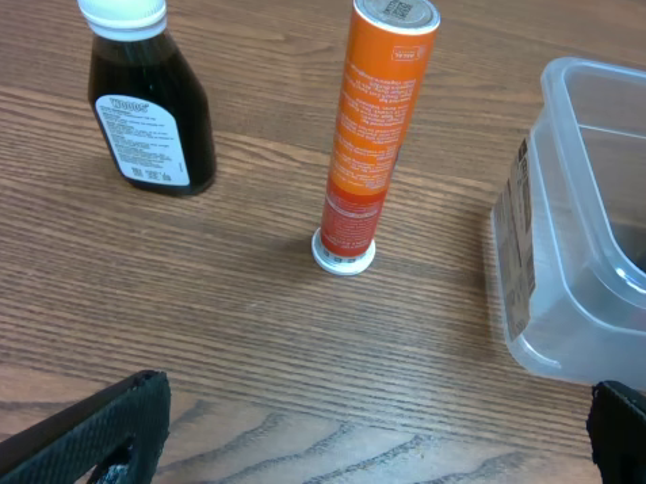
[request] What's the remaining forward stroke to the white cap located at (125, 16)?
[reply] 4.4in
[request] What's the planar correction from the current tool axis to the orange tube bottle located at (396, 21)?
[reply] right by 0.2in, then up by 2.9in
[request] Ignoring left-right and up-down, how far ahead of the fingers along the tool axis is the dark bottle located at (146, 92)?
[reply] 4.9in
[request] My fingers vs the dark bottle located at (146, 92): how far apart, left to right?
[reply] left by 3.9in
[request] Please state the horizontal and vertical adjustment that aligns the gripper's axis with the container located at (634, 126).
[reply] right by 5.3in, then up by 1.0in
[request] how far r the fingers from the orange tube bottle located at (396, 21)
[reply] 4.1in
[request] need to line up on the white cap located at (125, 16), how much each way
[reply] left by 3.7in, then up by 3.0in
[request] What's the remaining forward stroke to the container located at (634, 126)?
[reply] 6.4in
